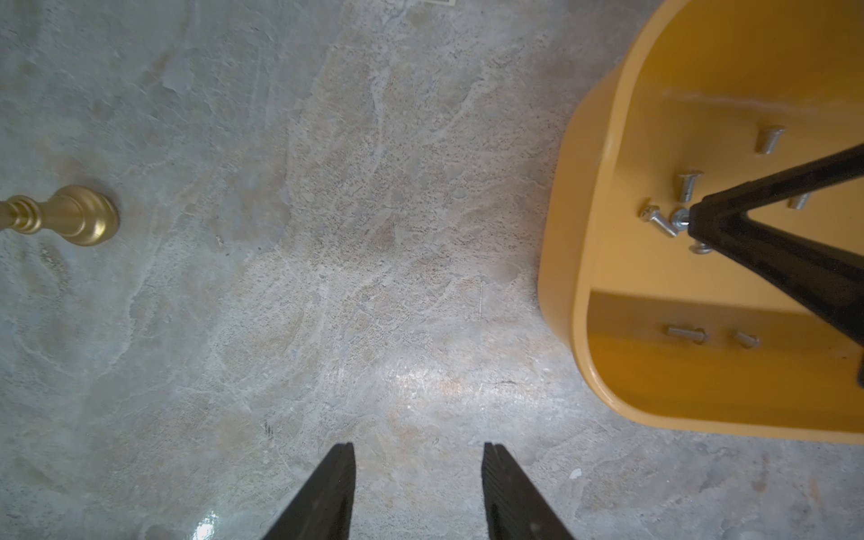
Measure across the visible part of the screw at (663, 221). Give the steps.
True span ≈ 2.3 cm
Edges: (643, 209), (676, 229)
Span in pixels = √((676 - 643)² + (229 - 209)²) = 39 px
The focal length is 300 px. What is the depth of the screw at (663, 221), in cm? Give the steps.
Distance from the camera = focal length · true span / span in pixels = 300 · 2.3 / 39 = 17.7 cm
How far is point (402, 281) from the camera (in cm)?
17.8
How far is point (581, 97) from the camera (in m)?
0.16
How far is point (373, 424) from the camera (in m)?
0.19
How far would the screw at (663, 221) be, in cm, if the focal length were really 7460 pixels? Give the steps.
Distance from the camera = focal length · true span / span in pixels = 7460 · 2.3 / 39 = 439.9 cm
